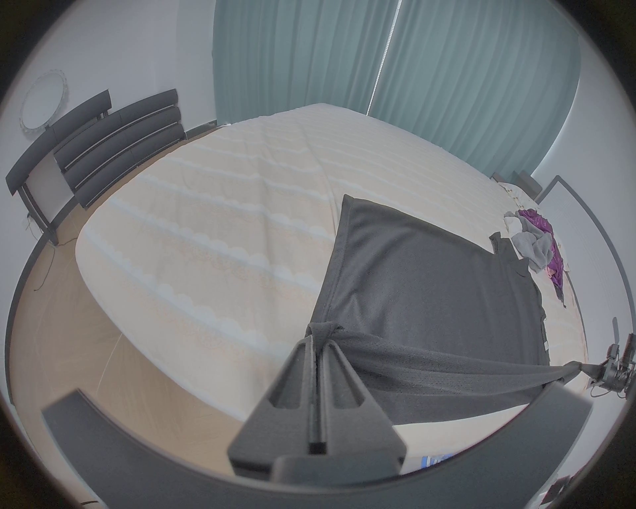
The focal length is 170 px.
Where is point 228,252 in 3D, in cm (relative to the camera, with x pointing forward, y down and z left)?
(18.8, -0.2, 10.5)

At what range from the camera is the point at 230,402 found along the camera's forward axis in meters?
0.113

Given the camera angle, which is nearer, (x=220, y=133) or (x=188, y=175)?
(x=188, y=175)

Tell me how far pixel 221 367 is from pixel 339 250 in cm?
17.9

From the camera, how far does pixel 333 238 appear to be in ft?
0.758

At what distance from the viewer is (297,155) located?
14.06 inches

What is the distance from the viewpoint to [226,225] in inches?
8.32

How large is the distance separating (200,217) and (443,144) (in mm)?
1820

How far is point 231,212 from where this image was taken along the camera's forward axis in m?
0.225

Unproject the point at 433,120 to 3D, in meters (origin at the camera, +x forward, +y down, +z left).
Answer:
(1.027, -1.112, -0.967)

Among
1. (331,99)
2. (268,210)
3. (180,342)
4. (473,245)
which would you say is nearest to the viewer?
(180,342)

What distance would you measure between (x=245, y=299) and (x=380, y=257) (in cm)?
17.1

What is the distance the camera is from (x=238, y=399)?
115 mm

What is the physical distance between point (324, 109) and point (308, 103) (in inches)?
30.13

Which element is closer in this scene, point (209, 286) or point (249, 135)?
point (209, 286)

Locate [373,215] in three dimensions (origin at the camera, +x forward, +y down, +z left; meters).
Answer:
(0.264, -0.061, -0.090)

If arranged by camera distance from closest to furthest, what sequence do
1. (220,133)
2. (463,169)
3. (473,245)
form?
(473,245) → (220,133) → (463,169)

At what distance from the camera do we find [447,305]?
19.5 centimetres

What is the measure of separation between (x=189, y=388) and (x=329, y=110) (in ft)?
3.859

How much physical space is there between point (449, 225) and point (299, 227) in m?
0.323

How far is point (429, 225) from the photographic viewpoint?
286 mm

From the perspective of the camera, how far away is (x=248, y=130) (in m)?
0.431

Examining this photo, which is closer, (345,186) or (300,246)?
(300,246)
